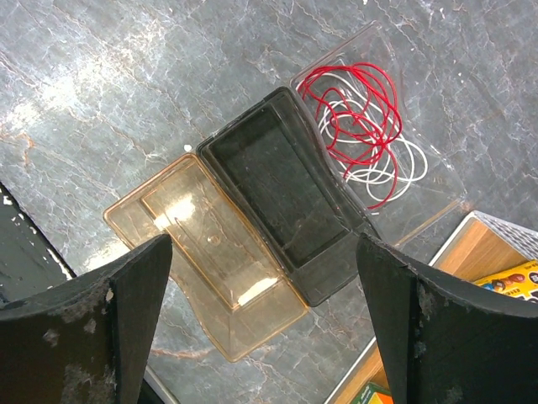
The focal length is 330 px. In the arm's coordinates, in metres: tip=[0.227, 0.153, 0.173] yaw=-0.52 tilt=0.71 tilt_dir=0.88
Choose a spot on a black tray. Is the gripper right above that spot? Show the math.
Black tray: pixel (264, 159)
Spot straight below the gripper: (239, 191)
Offset right in the picture ≈ 0.024 m
Offset up in the picture ≈ 0.029 m
Picture right, in the arm's axes = (cos(yaw), sin(yaw)) = (cos(-0.52), sin(-0.52)) = (0.868, -0.497)
Picture up, in the arm's axes = (-sin(yaw), cos(yaw)) = (0.497, 0.868)
Move = offset right · picture right + offset up · picture up = 0.024 · (0.868, -0.497) + 0.029 · (0.497, 0.868) = (0.035, 0.013) m
Goal = tip + move = (0.227, 0.153) + (0.035, 0.013) = (0.262, 0.166) m
Distance to move = √(0.035² + 0.013²) = 0.037 m
Lined up (within 0.02 m)? 0.037 ≥ 0.02, so no
